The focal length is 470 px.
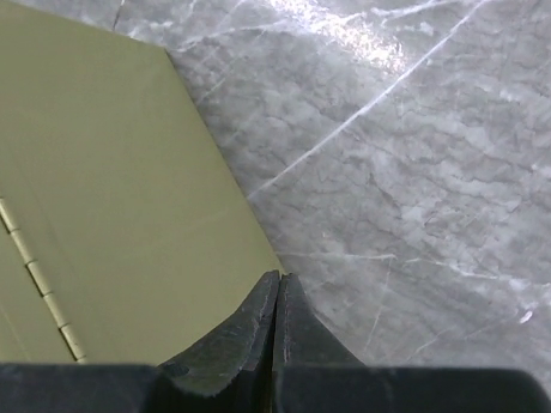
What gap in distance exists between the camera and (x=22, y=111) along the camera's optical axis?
7.41 inches

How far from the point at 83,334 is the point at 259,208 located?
0.551 ft

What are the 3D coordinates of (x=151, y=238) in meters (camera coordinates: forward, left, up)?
(0.222, 0.058, -0.015)

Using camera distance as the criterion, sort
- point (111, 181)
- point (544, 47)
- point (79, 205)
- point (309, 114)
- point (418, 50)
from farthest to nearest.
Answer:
point (309, 114)
point (418, 50)
point (544, 47)
point (111, 181)
point (79, 205)

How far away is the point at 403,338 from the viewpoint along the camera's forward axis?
293mm

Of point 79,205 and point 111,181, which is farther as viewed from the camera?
point 111,181

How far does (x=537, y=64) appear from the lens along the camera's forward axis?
0.808ft

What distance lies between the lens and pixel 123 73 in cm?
26.6

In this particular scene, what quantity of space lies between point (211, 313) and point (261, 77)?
15.7 centimetres

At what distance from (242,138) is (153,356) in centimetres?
16.9

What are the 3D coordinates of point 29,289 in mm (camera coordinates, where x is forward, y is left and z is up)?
(162, 83, -28)

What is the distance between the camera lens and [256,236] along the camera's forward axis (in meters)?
0.310

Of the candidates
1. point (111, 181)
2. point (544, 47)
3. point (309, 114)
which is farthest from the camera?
point (309, 114)

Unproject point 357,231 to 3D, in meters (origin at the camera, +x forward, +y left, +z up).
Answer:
(0.296, -0.052, -0.016)

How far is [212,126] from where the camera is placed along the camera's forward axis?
327 mm

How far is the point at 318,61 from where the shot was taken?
0.293 meters

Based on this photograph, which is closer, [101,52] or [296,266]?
[101,52]

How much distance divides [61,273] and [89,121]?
81 mm

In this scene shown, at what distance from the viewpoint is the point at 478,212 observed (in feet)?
0.876

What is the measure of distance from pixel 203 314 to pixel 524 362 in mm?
190

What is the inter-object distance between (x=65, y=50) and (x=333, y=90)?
149 millimetres

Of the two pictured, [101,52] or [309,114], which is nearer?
[101,52]

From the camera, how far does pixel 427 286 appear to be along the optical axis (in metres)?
0.283
